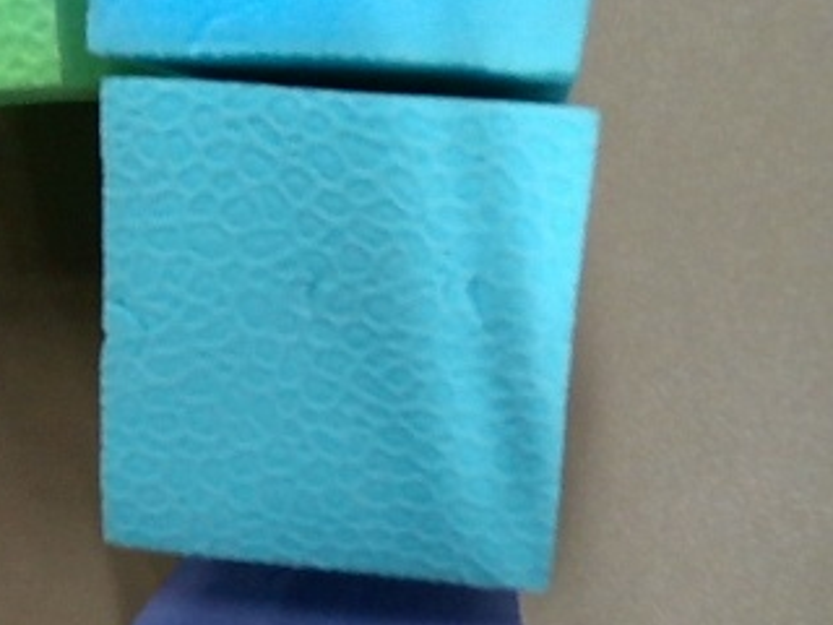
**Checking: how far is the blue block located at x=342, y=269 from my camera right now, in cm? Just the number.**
12.0

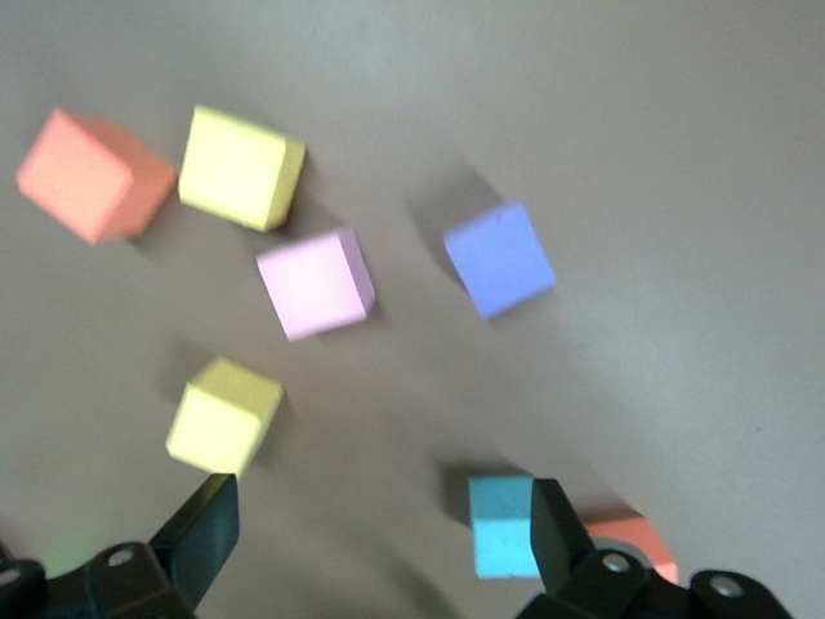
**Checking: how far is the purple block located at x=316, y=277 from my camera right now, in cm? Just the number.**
35.3

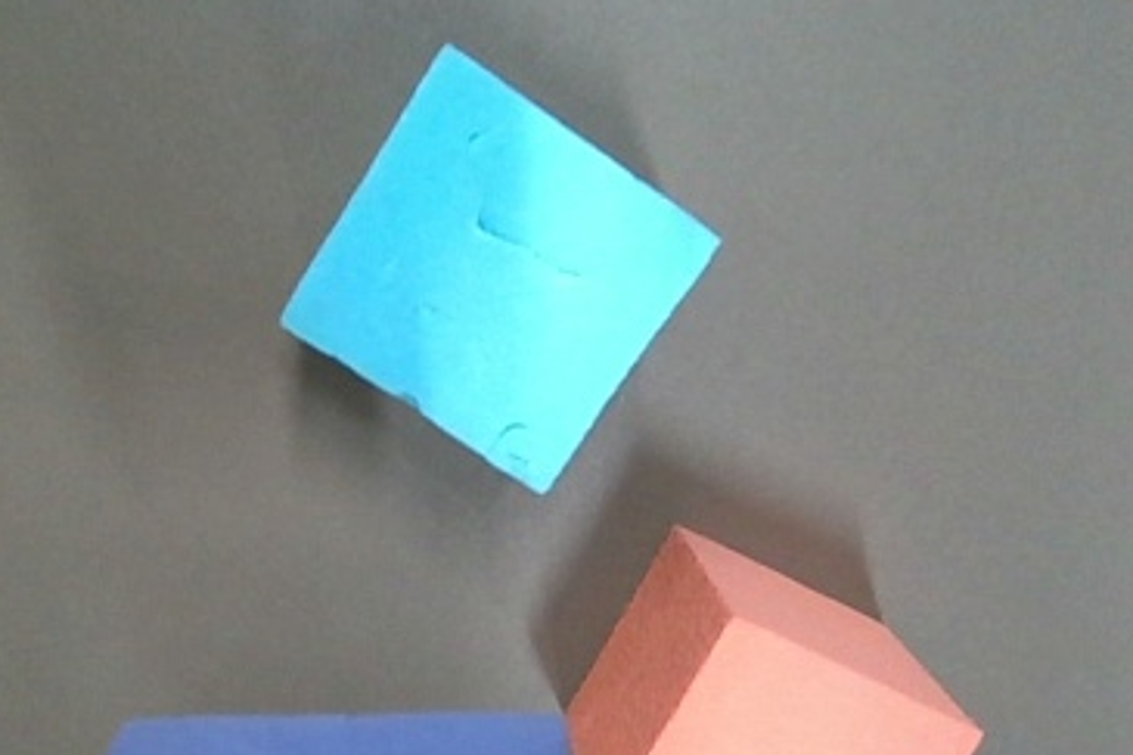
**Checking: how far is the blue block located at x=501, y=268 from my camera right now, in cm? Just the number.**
22.1

